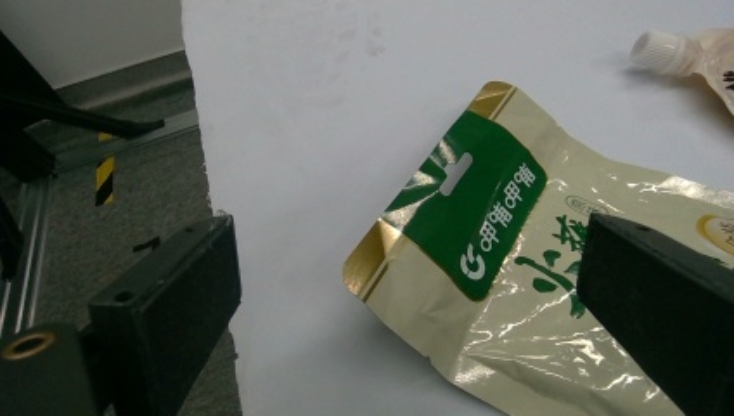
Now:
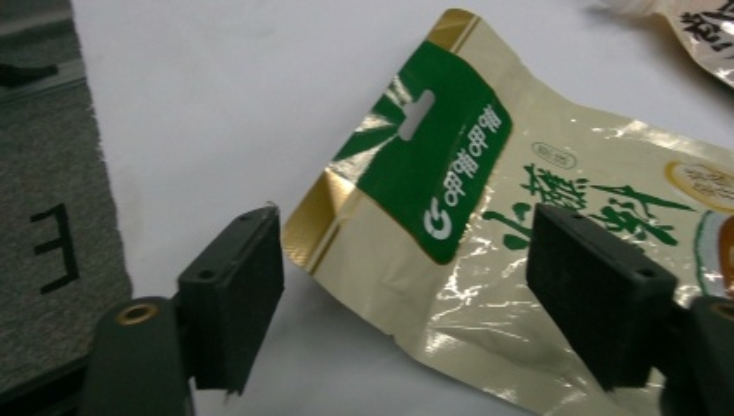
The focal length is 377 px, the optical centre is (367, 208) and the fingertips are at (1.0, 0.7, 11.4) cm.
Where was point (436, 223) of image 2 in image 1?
[472, 266]
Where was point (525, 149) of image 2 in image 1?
[558, 202]
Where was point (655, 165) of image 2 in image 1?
[688, 218]
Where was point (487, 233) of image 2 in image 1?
[518, 276]
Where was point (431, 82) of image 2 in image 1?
[470, 146]
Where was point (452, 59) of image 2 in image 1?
[490, 125]
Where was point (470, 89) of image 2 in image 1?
[506, 150]
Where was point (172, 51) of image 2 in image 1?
[264, 120]
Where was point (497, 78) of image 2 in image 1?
[533, 140]
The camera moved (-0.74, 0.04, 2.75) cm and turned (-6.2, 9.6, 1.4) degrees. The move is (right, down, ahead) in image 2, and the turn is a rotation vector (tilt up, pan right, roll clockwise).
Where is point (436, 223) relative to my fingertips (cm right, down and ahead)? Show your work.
Match in image 1: (472, 266)
Lens distortion: small
Corrected for the turn = (472, 266) rotated by (6.2, -9.6, -1.4) degrees = (406, 222)
Disparity in x = 406 - 436 = -30 px
Pixels from centre = 406 - 367 = 39 px
Depth = (focal length * move right - pixels from centre * move ahead) / disparity = (377 * (-0.74) - 39 * 2.75) / (-30) = (-278.98 - 107.25) / (-30) = -386.23 / (-30) = 12.9 cm
Right of the camera = (x - centre x) * depth / focal length = (436 - 367) * 12.9 / 377 = 2.4 cm
Down from the camera = (y - centre y) * depth / focal length = (223 - 208) * 12.9 / 377 = 0.5 cm
Offset = (right, down, depth) - fingertips = (2.4, 0.5, 12.9) - (1.0, 0.7, 11.4) = (1.4, -0.2, 1.5) cm
Between the fingers? no
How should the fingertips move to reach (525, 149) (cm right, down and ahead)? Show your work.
Match in image 1: (558, 202)
Lens distortion: small
Corrected for the turn = (558, 202) rotated by (6.2, -9.6, -1.4) degrees = (485, 159)
Disparity in x = 485 - 525 = -40 px
Pixels from centre = 485 - 367 = 118 px
Depth = (focal length * move right - pixels from centre * move ahead) / disparity = (377 * (-0.74) - 118 * 2.75) / (-40) = (-278.98 - 324.5) / (-40) = -603.48 / (-40) = 15.1 cm
Right of the camera = (x - centre x) * depth / focal length = (525 - 367) * 15.1 / 377 = 6.3 cm
Down from the camera = (y - centre y) * depth / focal length = (149 - 208) * 15.1 / 377 = -2.4 cm
Offset = (right, down, depth) - fingertips = (6.3, -2.4, 15.1) - (1.0, 0.7, 11.4) = (5.3, -3.1, 3.7) cm
Between the fingers? no
